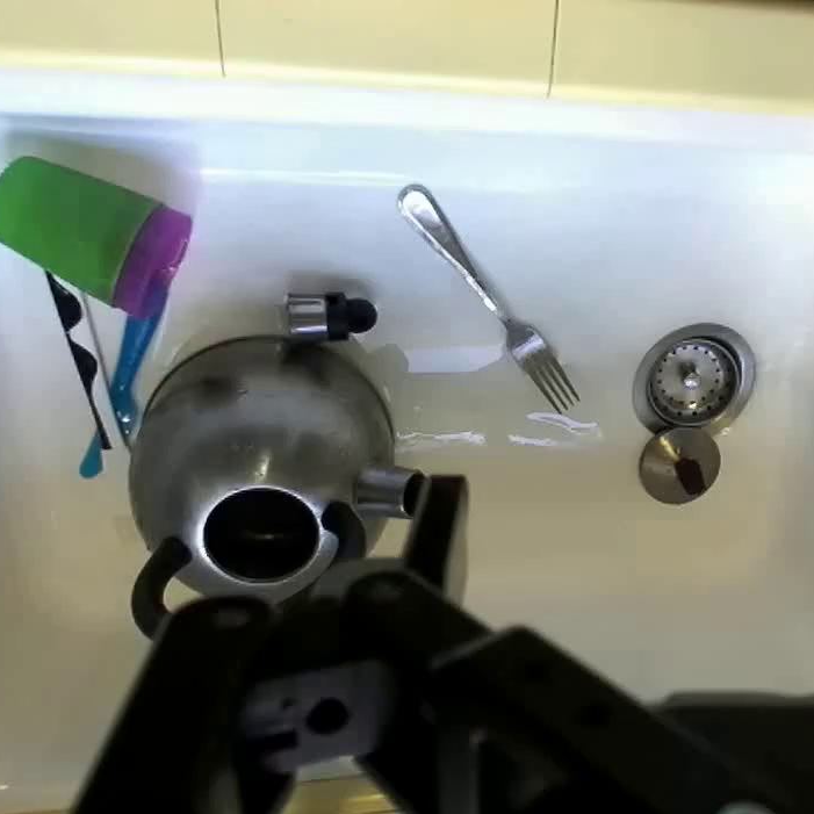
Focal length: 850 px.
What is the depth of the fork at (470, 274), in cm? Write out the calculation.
True size: about 22.1 cm
Opposite edges: (403, 189), (573, 404)
Size in pixels = sqrt((573 - 403)^2 + (404 - 189)^2) = 274 px
Depth = focal length * true size / size in pixels = 850 * 22.1 / 274 = 68.6 cm
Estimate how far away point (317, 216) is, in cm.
60.4
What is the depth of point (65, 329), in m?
0.60
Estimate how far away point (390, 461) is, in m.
0.64
